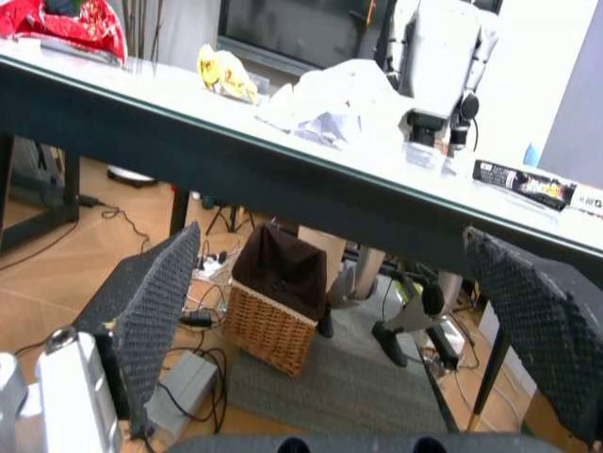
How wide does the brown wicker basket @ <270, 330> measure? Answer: 18.3 centimetres
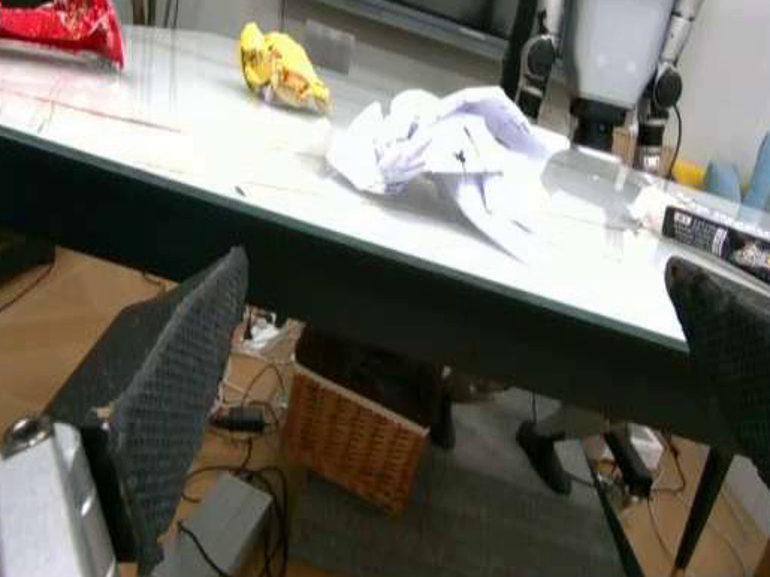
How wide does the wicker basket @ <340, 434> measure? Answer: 18.2 centimetres
